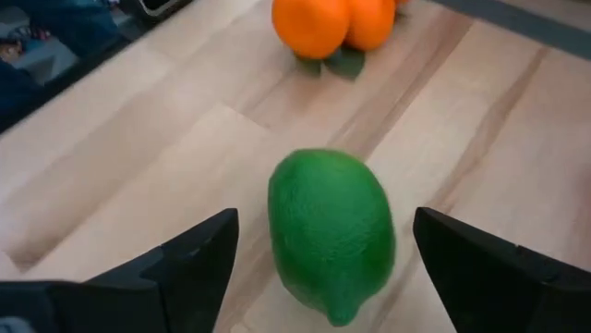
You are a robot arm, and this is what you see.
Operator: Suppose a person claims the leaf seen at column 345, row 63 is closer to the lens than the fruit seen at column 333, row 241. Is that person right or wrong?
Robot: wrong
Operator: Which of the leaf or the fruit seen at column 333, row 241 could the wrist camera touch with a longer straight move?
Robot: the leaf
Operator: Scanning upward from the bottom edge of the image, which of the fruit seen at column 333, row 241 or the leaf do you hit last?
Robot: the leaf
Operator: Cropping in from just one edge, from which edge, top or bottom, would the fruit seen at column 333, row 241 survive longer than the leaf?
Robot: top
